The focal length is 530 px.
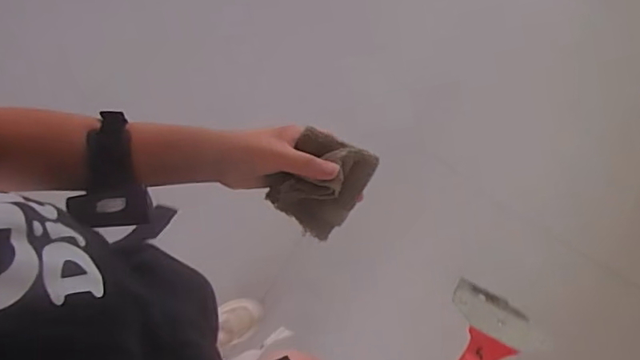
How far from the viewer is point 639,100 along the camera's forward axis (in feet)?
5.36

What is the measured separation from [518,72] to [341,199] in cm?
139.0

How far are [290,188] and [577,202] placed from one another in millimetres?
1443

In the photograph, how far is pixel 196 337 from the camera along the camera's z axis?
55.9 centimetres

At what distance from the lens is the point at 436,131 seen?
1823 millimetres

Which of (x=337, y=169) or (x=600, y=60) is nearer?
(x=337, y=169)

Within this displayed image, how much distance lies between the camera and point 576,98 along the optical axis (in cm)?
168.4

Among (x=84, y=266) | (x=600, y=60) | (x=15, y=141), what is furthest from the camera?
(x=600, y=60)

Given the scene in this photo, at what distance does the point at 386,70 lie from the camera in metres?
1.76

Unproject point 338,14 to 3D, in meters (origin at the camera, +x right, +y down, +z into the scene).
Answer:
(0.064, -0.560, 1.802)

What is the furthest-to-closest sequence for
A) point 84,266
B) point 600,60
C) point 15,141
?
point 600,60
point 15,141
point 84,266

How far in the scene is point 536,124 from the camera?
1738mm

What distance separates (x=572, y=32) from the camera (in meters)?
1.65

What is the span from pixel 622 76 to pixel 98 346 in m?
1.74

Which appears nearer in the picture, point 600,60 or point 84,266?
point 84,266

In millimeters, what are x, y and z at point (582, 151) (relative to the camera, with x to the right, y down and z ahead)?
(824, -89, 1667)

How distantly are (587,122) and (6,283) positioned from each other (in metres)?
1.73

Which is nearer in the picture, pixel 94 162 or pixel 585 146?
pixel 94 162

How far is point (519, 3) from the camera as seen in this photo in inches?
63.62

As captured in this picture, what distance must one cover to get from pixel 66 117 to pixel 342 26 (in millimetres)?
1404

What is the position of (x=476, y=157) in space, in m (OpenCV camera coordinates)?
(0.539, -0.079, 1.832)

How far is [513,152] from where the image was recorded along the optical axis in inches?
69.47

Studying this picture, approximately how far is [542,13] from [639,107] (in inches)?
16.38
